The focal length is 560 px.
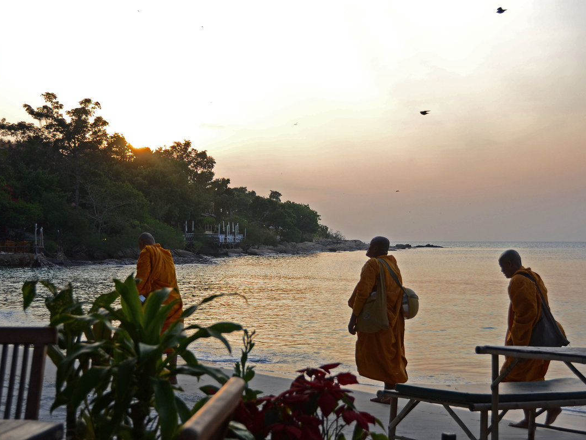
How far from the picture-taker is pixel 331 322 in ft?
48.5

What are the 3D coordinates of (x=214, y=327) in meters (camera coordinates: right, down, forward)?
(-0.25, 0.34, 1.80)

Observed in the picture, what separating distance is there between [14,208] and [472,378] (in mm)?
41763

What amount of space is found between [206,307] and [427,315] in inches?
271

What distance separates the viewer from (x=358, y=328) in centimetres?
514

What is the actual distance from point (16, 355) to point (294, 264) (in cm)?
5327

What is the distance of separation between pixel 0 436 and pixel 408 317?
4199 mm

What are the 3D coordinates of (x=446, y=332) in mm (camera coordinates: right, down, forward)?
(3792, 2768, 13921)

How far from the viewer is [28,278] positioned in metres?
28.7

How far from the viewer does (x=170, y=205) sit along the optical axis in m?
62.5

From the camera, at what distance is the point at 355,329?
5196 mm

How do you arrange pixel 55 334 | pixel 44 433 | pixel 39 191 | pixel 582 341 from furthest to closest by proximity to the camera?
pixel 39 191 > pixel 582 341 > pixel 55 334 > pixel 44 433

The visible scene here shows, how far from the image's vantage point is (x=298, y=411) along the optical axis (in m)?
1.82

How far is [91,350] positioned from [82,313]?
1.33 feet

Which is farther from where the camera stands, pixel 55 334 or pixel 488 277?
pixel 488 277

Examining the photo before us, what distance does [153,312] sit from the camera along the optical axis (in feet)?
5.90

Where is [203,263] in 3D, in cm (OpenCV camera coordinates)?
(-859, 418, 5440)

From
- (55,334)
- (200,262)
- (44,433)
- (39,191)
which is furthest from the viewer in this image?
(200,262)

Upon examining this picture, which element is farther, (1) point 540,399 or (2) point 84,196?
(2) point 84,196

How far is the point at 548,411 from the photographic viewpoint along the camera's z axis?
14.0 feet

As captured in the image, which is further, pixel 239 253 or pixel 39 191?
pixel 239 253

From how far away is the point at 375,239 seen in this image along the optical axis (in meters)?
5.37

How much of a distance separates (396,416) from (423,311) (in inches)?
631
